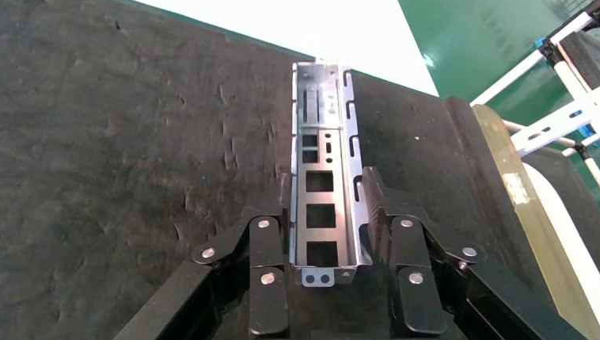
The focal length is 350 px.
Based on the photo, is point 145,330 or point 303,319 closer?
point 145,330

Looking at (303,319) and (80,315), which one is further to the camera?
(303,319)

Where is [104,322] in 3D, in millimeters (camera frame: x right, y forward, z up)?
(-70, 123, -55)

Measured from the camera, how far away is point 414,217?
122mm

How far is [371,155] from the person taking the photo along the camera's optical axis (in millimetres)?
237

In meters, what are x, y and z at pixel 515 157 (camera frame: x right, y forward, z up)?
(0.195, 0.305, 0.011)

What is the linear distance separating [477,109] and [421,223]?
0.839ft

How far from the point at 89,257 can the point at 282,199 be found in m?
0.077

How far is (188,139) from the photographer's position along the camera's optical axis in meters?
0.177

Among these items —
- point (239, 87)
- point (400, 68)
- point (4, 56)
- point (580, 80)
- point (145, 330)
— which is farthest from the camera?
point (580, 80)

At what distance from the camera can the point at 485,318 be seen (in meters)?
0.092

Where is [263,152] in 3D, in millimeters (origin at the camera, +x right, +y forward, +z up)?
(-21, 195, 10)

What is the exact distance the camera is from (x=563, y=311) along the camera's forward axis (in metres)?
0.228

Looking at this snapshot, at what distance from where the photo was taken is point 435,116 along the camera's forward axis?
30.0cm

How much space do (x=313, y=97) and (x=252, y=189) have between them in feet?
0.229

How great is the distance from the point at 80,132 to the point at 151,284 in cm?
7.5

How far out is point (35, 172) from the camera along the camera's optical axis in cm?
13.8

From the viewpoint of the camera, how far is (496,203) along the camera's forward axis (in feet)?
0.850

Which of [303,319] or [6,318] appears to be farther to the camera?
[303,319]

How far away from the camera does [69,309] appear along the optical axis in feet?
0.396

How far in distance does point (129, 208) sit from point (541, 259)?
27.6 cm

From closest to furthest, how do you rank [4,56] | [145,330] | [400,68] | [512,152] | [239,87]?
[145,330]
[4,56]
[239,87]
[512,152]
[400,68]

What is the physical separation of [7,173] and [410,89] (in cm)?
27.9
